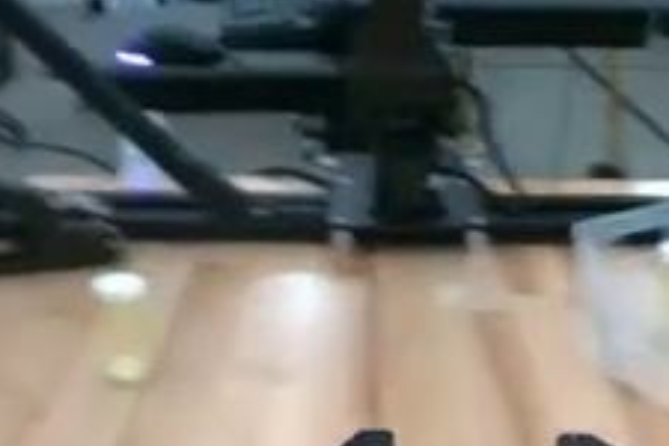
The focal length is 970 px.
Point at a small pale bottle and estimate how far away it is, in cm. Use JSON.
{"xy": [120, 286], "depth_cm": 54.0}
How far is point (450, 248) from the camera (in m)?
0.77
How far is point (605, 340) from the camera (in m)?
0.57
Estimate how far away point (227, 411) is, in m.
0.53
